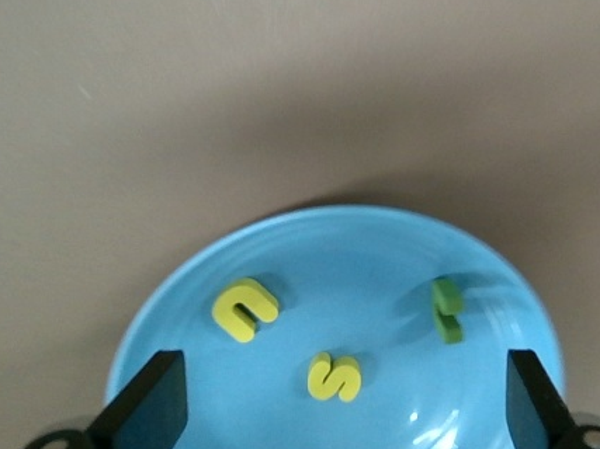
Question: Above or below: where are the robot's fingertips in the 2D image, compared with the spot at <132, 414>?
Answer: above

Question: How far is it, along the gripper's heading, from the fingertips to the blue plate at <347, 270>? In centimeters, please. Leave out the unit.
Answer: 7.8

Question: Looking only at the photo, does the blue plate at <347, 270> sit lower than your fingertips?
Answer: no

